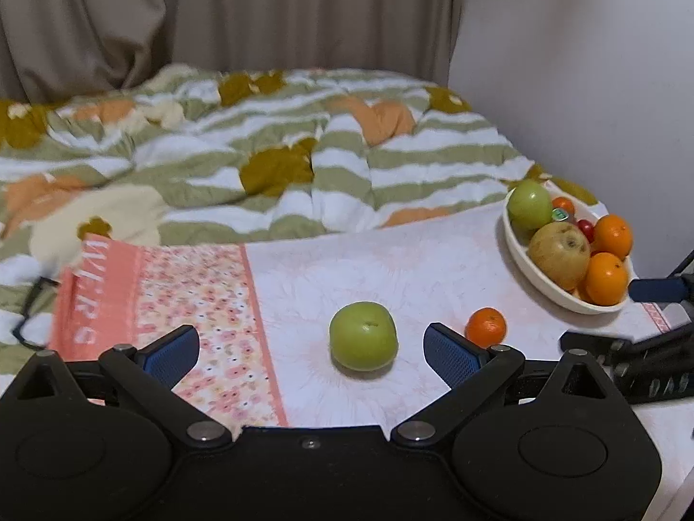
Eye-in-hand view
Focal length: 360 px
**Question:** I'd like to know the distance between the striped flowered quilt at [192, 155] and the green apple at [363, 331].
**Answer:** 63.2 centimeters.

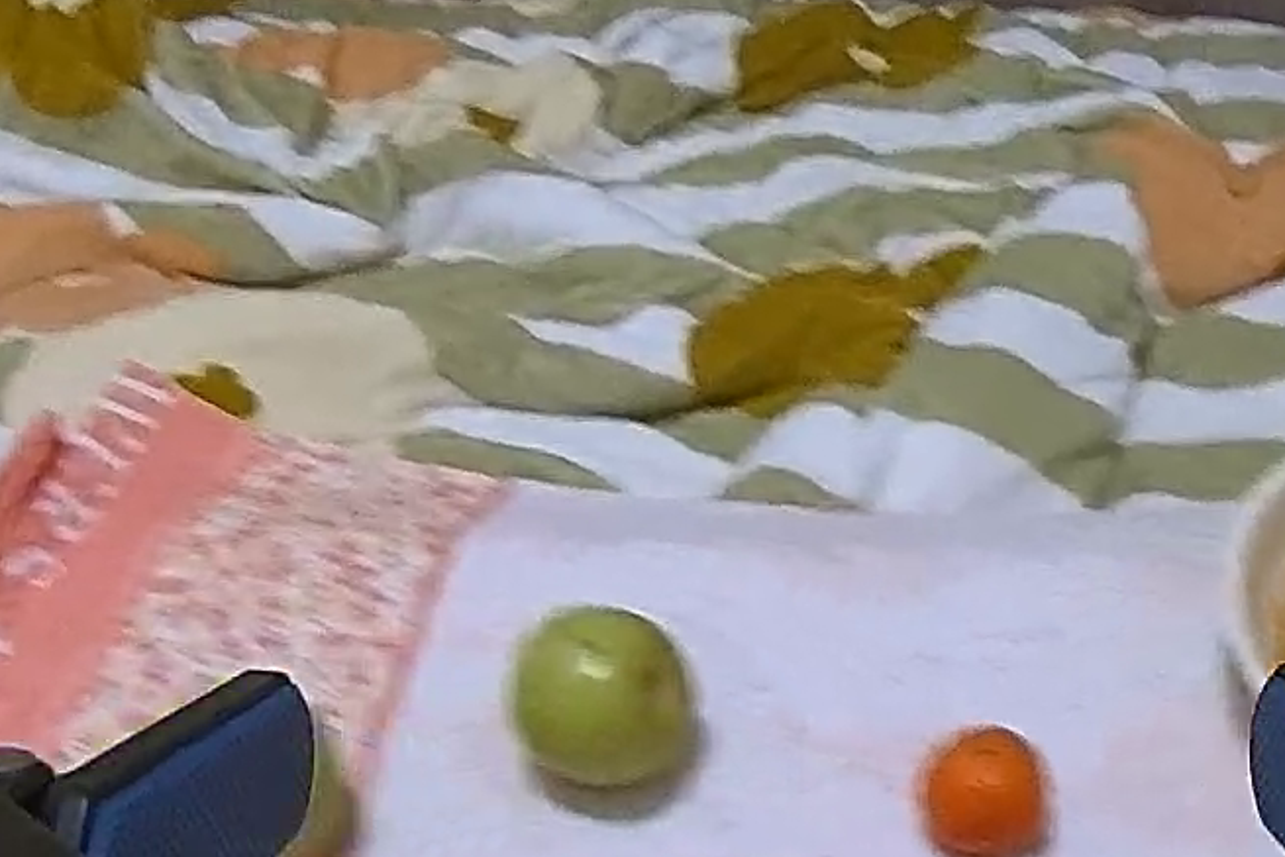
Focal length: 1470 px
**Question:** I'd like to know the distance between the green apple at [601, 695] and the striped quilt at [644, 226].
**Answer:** 66.2 centimeters.

